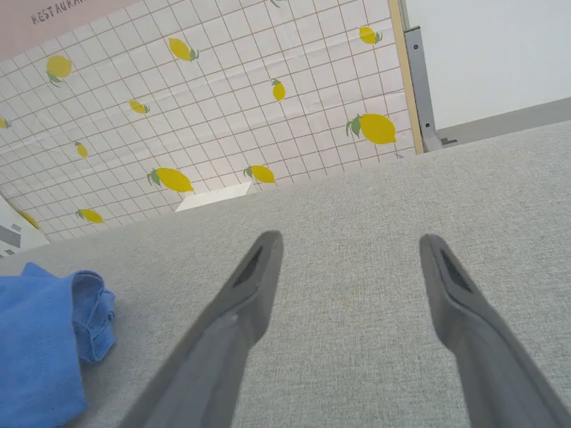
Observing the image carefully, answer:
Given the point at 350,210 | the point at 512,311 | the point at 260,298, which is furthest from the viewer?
the point at 350,210

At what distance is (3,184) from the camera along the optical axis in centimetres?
115.1

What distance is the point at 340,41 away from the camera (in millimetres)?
727

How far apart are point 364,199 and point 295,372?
16.9 cm

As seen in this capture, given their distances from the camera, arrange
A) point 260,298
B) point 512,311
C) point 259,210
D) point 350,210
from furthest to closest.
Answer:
point 259,210
point 350,210
point 512,311
point 260,298

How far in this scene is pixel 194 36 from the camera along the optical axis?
30.96 inches

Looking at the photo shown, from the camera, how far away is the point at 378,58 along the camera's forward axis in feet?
2.386

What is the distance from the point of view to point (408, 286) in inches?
8.20

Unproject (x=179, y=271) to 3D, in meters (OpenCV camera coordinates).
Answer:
(-0.091, 0.050, 0.324)

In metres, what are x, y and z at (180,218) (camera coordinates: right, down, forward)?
(-0.120, 0.005, 0.433)

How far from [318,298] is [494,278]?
4.30 inches

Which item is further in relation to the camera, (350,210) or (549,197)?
(350,210)

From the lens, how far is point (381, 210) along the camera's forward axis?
11.29 inches

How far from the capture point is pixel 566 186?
0.230 m

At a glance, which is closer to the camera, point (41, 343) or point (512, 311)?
point (512, 311)

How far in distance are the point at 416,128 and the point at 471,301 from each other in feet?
2.631

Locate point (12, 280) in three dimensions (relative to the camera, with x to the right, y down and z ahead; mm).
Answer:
(-184, 45, 263)

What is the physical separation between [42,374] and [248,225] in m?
0.188

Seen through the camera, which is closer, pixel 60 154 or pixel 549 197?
pixel 549 197

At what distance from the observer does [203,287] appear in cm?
28.9

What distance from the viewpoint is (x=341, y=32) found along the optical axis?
717 mm

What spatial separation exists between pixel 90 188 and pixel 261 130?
22.18 inches

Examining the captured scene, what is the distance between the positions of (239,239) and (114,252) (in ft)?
0.554
